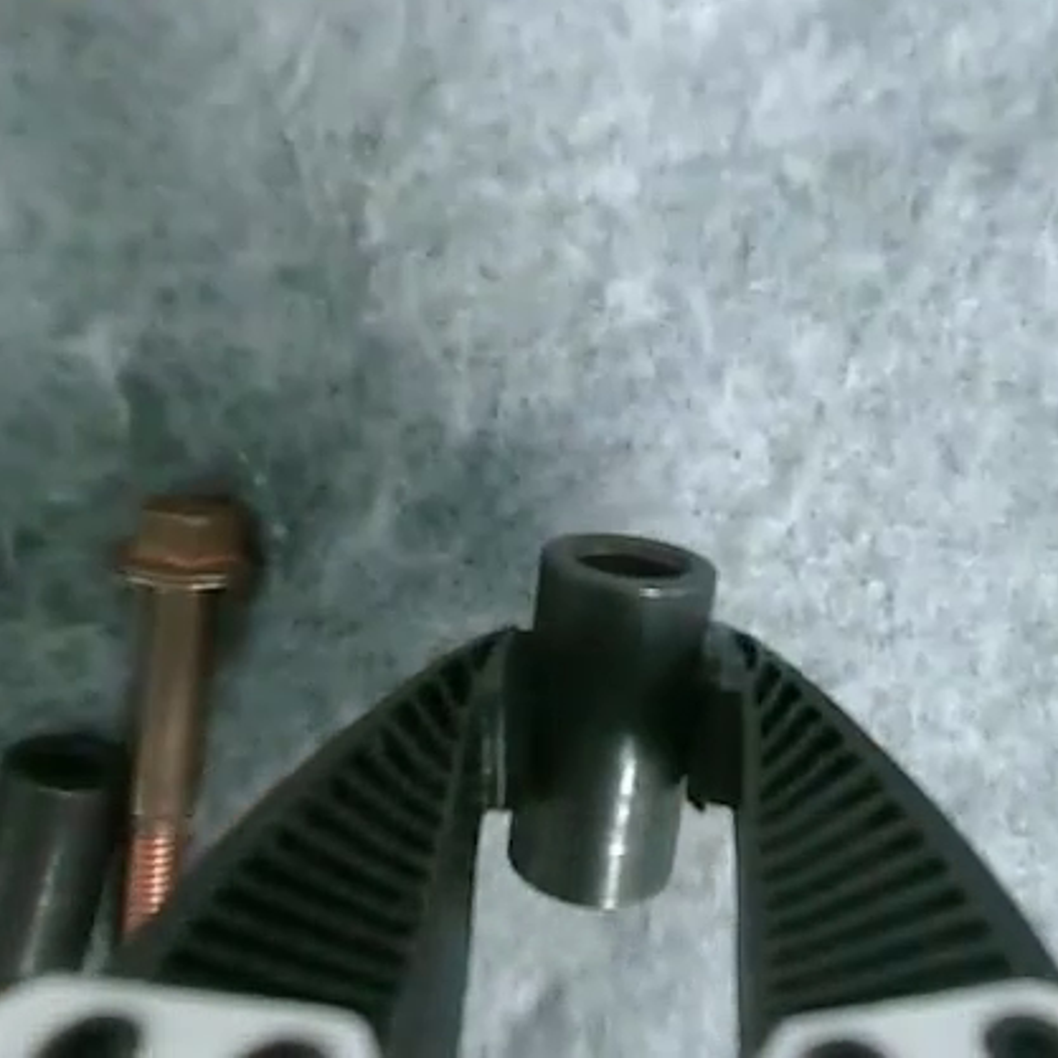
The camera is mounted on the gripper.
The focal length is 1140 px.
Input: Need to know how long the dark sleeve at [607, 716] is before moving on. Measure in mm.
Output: 37mm.
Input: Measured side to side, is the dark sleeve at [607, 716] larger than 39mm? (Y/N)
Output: N.
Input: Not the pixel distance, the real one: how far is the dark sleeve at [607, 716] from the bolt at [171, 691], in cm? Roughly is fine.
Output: 8cm.
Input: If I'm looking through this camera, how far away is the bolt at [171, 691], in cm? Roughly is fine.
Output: 16cm.
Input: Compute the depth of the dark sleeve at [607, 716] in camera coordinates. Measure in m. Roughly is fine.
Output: 0.11m.
